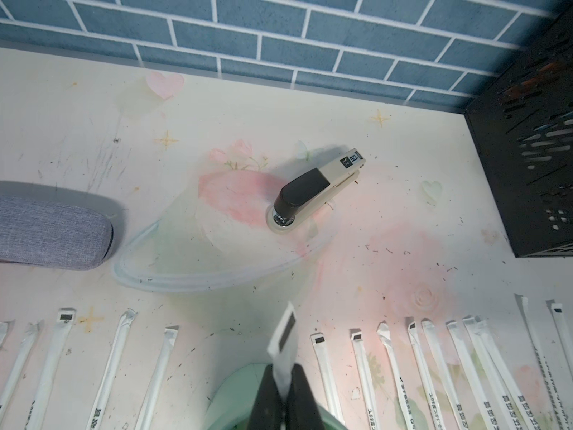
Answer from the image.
Tell me the distance from the viewpoint to pixel 524,88. Answer in inches. roughly 13.9 inches
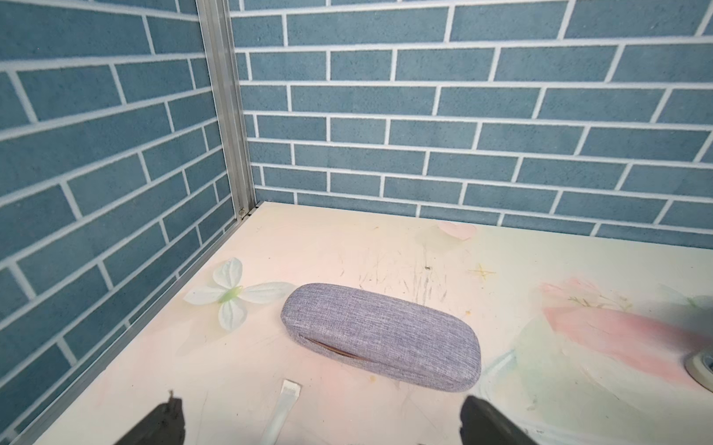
Tell me the distance from the viewpoint to pixel 91,337. Answer in inches. roughly 10.6 inches
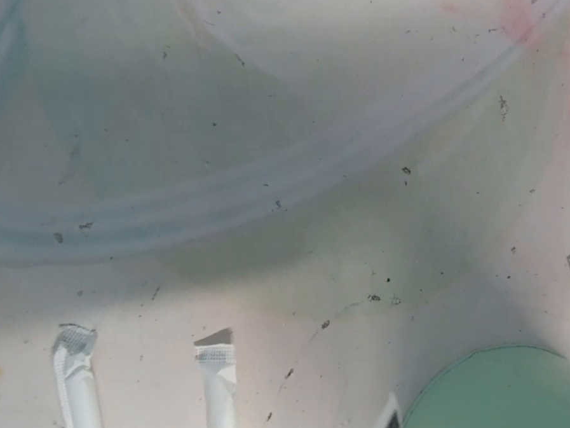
Tell me the distance from the viewpoint to pixel 241,240. Answer in inches. roughly 6.3 inches
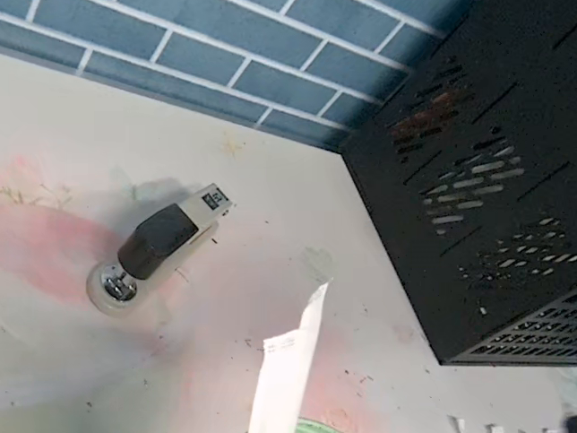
Tell me the distance from the viewpoint to pixel 529,131. Answer in inches. roughly 23.7 inches
